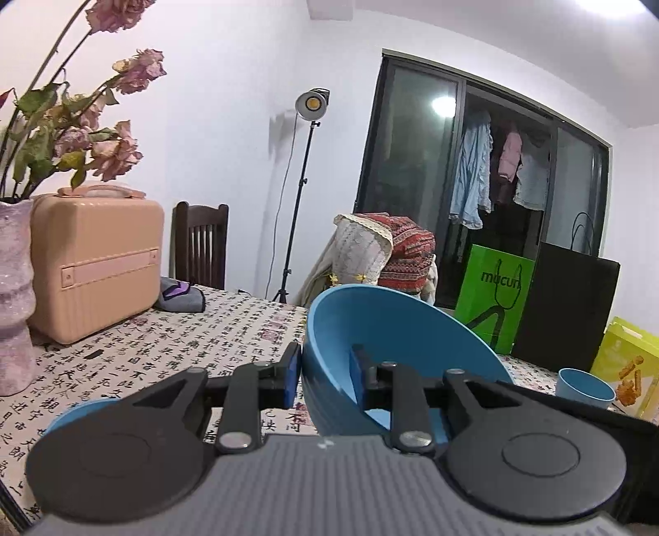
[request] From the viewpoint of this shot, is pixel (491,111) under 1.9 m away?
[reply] No
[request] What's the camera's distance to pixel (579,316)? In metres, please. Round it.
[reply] 0.63 m
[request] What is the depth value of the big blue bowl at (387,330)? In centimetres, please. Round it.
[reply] 23 cm
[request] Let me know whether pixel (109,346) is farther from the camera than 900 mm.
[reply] No
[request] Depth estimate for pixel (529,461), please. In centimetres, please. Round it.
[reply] 4 cm
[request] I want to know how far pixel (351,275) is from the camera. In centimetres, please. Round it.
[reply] 127 cm
